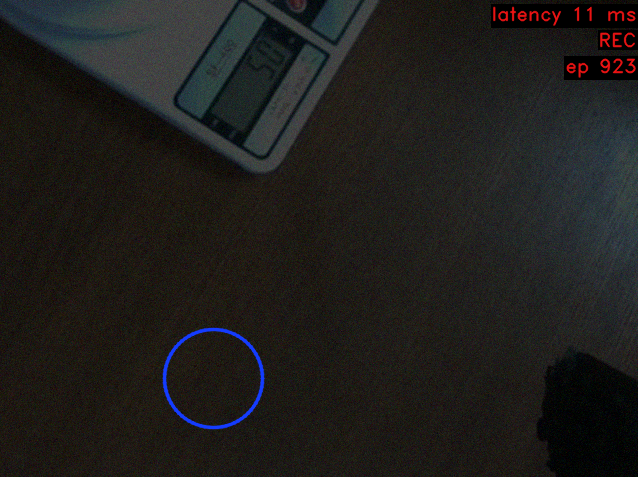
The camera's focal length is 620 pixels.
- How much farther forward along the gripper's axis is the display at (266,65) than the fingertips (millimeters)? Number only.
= 239
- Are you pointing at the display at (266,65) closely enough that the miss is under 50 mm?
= Yes.
